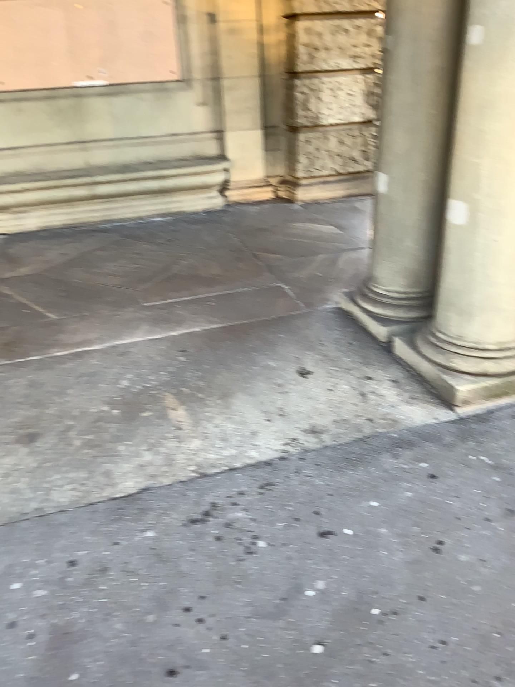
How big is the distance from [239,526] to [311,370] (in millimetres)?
1119

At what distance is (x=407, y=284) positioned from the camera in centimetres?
318

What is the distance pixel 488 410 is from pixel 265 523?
3.92 ft

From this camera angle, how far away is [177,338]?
11.1 feet

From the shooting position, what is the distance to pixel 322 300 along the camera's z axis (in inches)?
148

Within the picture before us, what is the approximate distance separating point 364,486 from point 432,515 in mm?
269

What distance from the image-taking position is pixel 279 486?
7.28 ft

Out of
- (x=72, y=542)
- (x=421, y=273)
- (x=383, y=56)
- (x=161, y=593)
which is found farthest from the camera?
(x=421, y=273)

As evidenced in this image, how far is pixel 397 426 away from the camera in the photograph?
2520 mm

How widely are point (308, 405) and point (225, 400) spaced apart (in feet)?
1.33

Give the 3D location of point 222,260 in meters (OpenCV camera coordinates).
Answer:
(-0.27, -0.60, 4.54)

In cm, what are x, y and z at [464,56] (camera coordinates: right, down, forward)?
(84, -113, 230)

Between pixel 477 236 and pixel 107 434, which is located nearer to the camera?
pixel 477 236

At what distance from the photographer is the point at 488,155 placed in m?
2.24

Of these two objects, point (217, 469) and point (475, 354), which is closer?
point (217, 469)

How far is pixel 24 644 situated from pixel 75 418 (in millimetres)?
1147

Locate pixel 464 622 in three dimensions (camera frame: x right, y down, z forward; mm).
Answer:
(609, 840, 1668)

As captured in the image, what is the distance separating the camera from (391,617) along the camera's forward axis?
169 cm

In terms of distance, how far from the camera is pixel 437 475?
2.23 meters

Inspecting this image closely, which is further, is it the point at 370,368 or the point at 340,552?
the point at 370,368

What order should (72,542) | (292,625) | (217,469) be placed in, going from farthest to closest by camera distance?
(217,469)
(72,542)
(292,625)

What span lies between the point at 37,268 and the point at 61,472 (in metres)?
2.73

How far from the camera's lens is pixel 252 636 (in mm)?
1655
